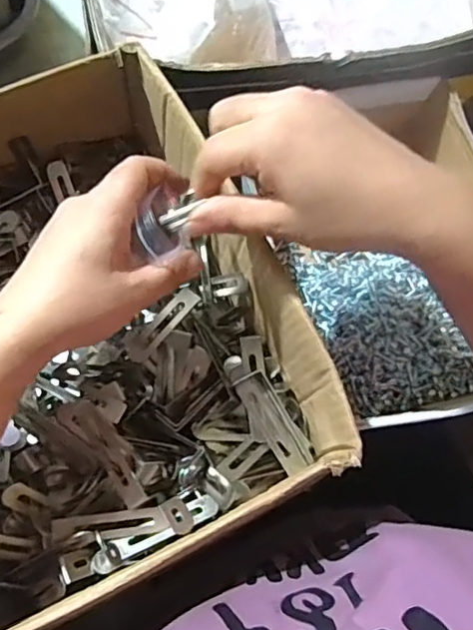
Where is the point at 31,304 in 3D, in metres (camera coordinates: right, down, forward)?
(-0.099, -0.005, 0.277)

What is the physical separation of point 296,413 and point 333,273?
4.84 inches

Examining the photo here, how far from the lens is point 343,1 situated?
521 millimetres

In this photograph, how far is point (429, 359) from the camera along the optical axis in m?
0.452

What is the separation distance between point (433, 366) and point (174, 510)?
224mm

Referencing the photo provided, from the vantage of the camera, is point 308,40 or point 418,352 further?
point 308,40

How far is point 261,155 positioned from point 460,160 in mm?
246

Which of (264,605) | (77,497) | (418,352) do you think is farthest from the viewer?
(418,352)

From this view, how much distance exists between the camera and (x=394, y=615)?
0.960 ft

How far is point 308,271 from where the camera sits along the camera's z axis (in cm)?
46.6

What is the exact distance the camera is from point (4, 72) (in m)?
0.500

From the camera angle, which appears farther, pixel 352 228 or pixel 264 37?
pixel 264 37

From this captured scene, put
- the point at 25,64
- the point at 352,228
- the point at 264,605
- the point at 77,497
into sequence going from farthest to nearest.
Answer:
the point at 25,64 → the point at 77,497 → the point at 264,605 → the point at 352,228

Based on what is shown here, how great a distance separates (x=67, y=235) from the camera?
0.297 m

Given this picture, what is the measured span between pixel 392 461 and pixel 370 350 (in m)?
0.250

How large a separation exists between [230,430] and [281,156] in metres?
0.204

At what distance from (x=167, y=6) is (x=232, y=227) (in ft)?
0.762

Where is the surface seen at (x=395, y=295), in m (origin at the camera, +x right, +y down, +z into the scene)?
(0.120, -0.015, 0.458)

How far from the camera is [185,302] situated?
422mm

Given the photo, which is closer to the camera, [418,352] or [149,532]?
[149,532]

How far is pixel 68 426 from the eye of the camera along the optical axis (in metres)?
0.360

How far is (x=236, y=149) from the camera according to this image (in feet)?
0.929

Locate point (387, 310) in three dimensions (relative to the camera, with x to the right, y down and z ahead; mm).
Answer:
(113, -3, 455)
